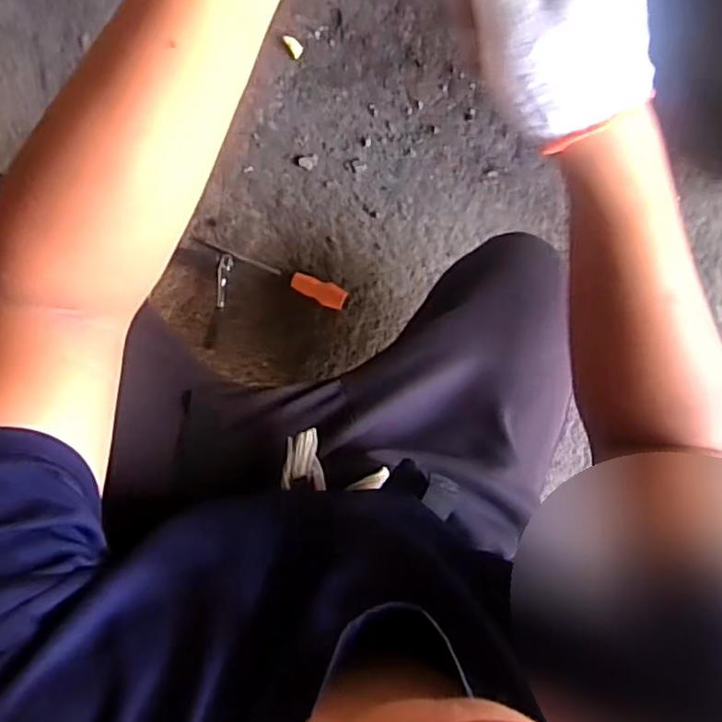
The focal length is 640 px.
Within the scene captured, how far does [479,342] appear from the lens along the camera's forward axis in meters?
0.674

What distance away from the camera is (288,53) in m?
0.959

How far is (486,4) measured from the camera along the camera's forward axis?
28.1 cm

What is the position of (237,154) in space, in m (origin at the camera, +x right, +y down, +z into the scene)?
(-0.186, -0.311, 0.961)

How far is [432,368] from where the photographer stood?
654mm

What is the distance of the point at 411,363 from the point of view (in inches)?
25.84

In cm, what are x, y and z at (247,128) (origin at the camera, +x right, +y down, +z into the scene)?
(-17.1, -34.9, 96.1)

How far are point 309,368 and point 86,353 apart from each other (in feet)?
2.062

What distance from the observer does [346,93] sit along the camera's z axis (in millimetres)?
970

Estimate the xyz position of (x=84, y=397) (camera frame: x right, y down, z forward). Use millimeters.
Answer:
(-148, 20, 343)

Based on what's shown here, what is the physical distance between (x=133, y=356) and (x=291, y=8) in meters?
0.705

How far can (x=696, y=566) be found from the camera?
355 mm

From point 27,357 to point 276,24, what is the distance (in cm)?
82.5

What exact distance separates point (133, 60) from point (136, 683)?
257 millimetres

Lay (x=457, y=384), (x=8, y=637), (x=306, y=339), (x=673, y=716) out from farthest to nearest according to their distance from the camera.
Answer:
(x=306, y=339) → (x=457, y=384) → (x=673, y=716) → (x=8, y=637)

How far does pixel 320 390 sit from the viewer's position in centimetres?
61.2

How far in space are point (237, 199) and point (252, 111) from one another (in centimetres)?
13.2

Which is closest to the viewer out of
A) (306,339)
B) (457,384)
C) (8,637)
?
(8,637)

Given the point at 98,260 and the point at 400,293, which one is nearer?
the point at 98,260

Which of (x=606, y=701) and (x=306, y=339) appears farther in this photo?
(x=306, y=339)

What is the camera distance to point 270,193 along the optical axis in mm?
966

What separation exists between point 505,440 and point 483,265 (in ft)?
0.699

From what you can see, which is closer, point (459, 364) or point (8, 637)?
point (8, 637)
